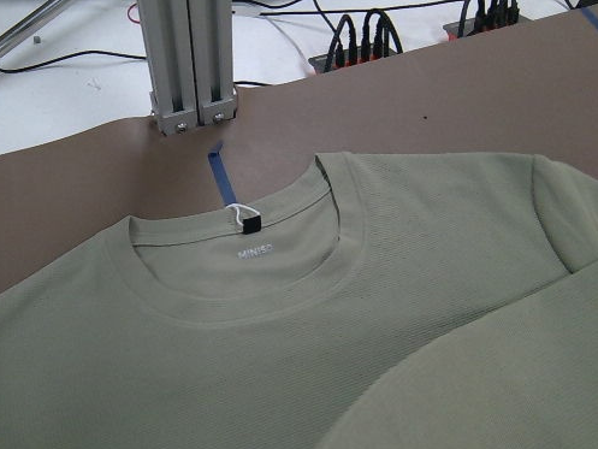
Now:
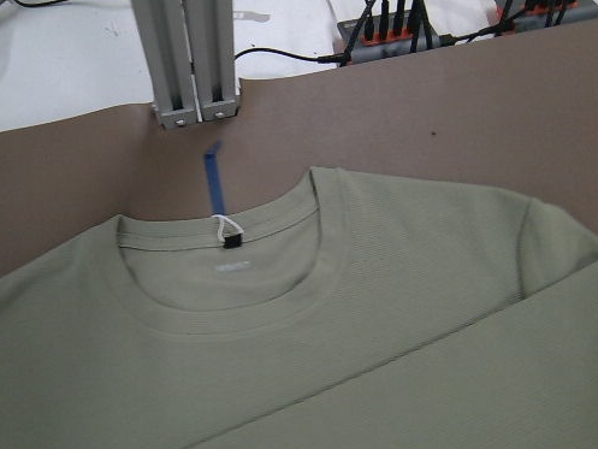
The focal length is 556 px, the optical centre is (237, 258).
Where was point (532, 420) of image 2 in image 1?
out of view
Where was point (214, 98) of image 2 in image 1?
on the gripper
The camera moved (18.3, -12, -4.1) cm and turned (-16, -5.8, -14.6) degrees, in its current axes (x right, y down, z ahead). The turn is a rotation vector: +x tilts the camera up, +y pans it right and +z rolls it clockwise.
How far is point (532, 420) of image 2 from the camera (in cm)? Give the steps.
Same point in image 1: out of view, so can't triangulate
Estimated depth ≈ 40.3 cm
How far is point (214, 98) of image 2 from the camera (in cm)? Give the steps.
Same point in image 1: it moves with the camera, so can't triangulate
Estimated depth ≈ 45.4 cm
